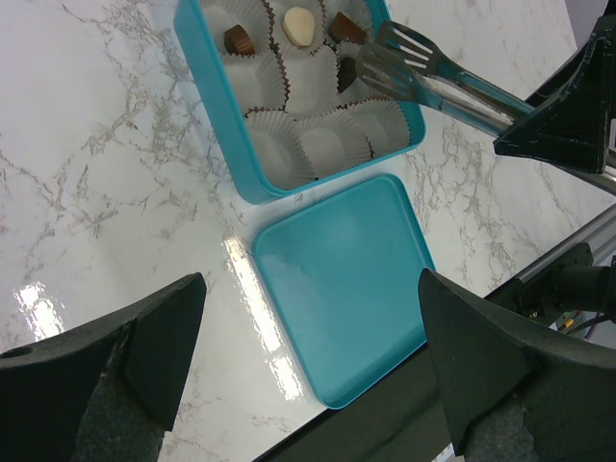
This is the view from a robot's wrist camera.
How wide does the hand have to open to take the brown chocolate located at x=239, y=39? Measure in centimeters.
2.1 centimeters.
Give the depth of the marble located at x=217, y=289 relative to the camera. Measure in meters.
0.317 meters.
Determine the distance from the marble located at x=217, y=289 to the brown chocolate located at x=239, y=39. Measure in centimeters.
20.9 centimeters.
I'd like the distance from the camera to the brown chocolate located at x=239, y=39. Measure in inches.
12.3 inches.
